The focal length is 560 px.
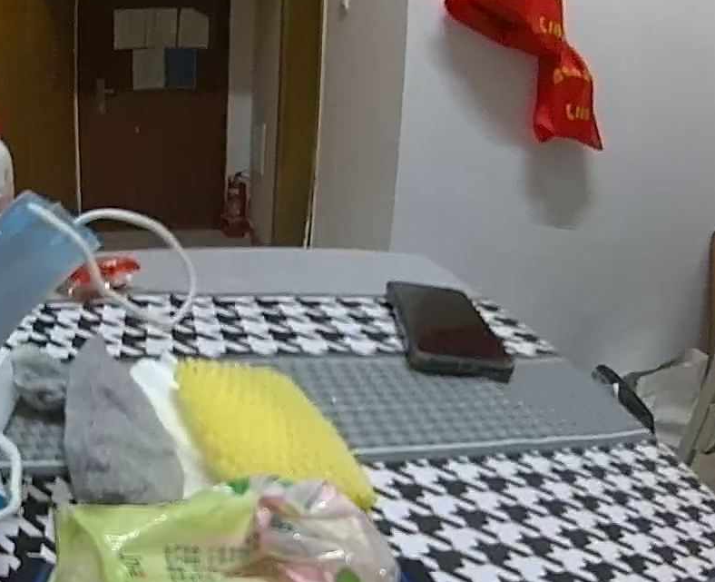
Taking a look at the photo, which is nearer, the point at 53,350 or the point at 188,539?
the point at 188,539

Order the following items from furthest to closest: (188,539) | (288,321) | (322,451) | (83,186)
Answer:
(83,186)
(288,321)
(322,451)
(188,539)

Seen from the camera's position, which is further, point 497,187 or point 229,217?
point 229,217

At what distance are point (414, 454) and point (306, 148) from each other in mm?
2741

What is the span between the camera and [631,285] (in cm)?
178.6

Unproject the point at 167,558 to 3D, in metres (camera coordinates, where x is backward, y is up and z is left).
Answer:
(-0.090, -0.049, 0.034)

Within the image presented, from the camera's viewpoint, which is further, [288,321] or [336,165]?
[336,165]

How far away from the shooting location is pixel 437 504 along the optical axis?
0.245 meters

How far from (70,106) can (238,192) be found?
130.3cm

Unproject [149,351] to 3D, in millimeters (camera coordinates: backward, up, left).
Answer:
(-351, -38, 138)

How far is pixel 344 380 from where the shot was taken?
348mm

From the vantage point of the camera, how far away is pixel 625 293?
178.9 centimetres

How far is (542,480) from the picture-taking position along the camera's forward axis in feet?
0.902

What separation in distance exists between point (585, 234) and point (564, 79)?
0.498 metres

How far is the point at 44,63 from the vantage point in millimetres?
2522

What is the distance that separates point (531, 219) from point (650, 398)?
29.12 inches

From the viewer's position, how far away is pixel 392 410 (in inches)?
12.62

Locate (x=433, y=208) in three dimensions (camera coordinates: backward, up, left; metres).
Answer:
(-1.492, 0.226, -0.209)

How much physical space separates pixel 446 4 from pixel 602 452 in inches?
50.96

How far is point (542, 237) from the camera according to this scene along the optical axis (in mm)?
1618

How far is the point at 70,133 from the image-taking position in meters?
3.298

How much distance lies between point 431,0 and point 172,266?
1.146 meters

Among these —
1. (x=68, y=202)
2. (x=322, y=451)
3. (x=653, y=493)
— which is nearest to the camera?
(x=322, y=451)
